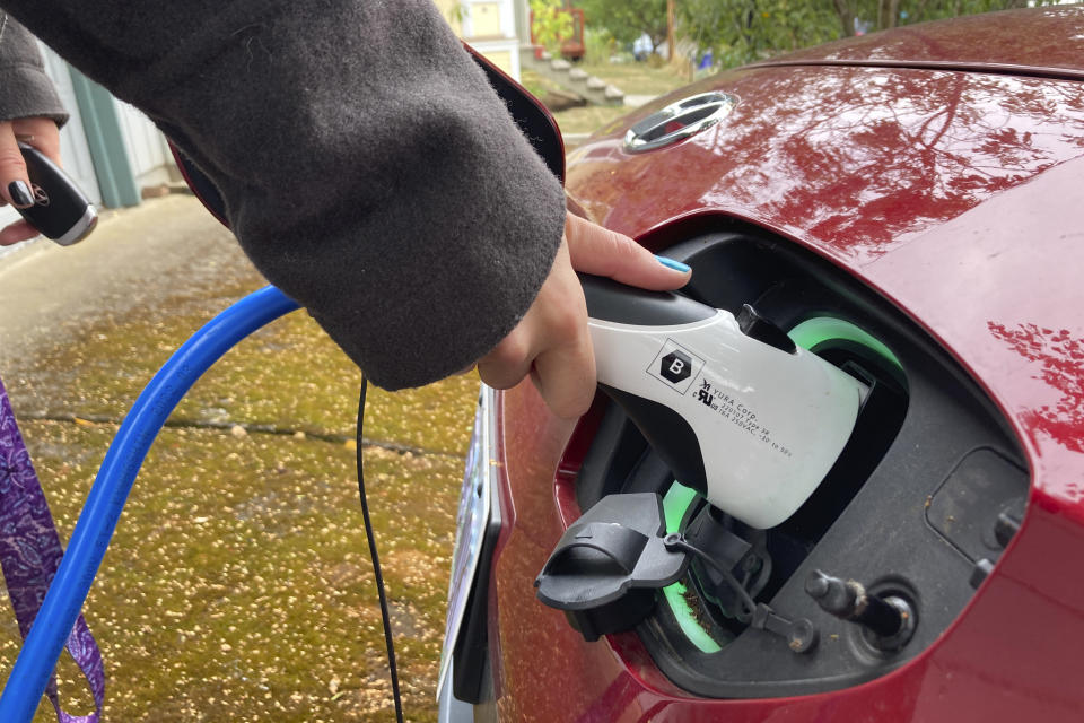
Edge to edge, how wide is the black car key fob? Don't use digits. three centimetres
